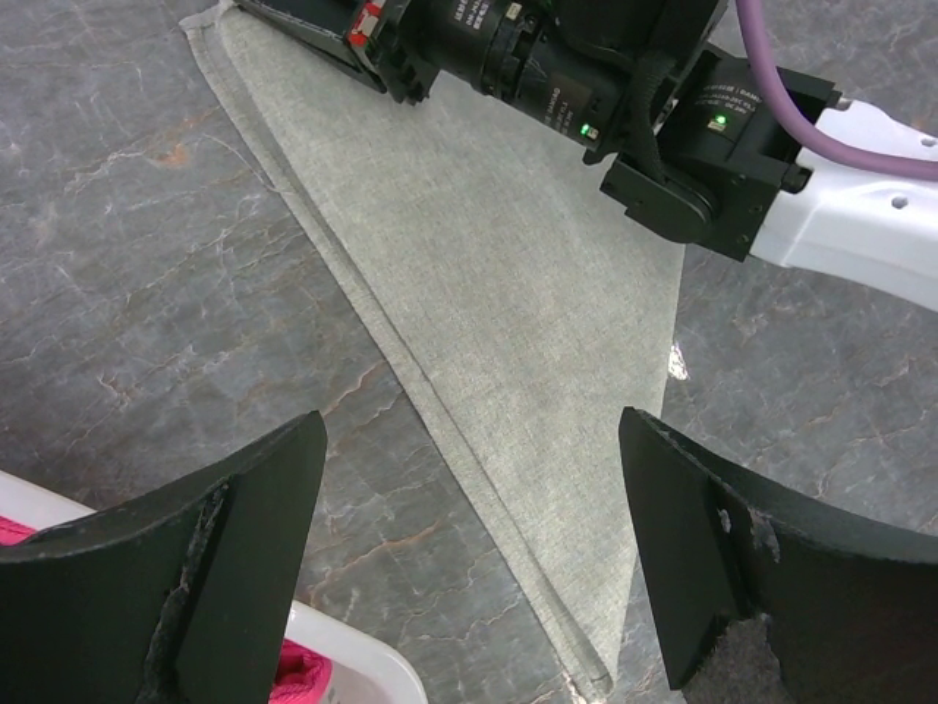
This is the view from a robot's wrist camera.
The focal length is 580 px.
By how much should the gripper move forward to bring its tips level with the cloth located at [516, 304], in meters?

0.181m

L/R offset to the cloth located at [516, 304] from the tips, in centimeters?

2.8cm right

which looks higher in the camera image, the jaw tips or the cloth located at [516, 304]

the cloth located at [516, 304]

